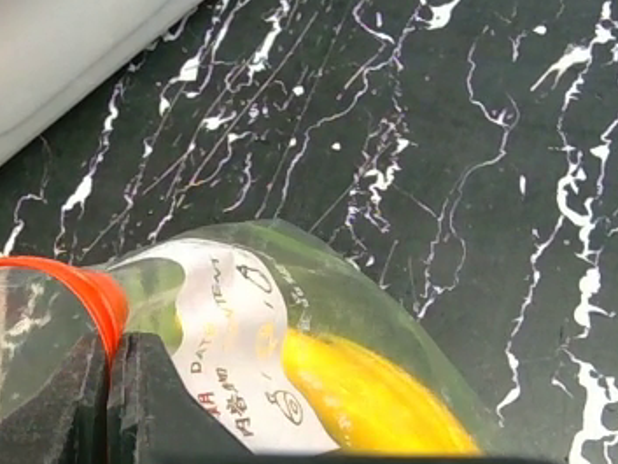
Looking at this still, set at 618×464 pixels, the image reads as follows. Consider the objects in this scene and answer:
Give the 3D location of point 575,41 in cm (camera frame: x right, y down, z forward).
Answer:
(13.9, -10.2, 44.7)

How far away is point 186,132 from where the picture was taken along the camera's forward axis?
486mm

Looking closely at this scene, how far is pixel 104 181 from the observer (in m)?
0.486

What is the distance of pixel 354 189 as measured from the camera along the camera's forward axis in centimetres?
44.1

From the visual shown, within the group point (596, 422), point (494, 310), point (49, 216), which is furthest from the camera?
point (49, 216)

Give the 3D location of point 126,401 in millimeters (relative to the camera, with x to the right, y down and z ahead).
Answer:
(-26, 24, 104)

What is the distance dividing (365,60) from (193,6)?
128 mm

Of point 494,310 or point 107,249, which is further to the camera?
point 107,249

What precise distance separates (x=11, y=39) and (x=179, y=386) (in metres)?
0.372

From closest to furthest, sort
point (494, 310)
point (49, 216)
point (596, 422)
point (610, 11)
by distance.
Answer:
point (596, 422) → point (494, 310) → point (610, 11) → point (49, 216)

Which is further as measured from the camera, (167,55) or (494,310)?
(167,55)

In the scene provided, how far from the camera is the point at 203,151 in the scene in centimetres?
47.6

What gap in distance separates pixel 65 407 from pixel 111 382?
0.076 feet

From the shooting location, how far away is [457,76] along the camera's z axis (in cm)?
45.5

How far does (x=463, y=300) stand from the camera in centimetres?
40.1

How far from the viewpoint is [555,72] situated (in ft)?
1.450

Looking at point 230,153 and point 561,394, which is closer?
point 561,394

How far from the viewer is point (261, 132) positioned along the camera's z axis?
1.548ft

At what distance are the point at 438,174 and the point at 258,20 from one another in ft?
0.549

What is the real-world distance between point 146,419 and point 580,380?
31.6 centimetres

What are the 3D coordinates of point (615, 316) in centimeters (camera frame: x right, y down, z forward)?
(13.8, 3.9, 38.2)

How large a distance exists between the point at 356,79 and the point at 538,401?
210 mm

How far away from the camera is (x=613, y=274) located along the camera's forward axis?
1.282ft
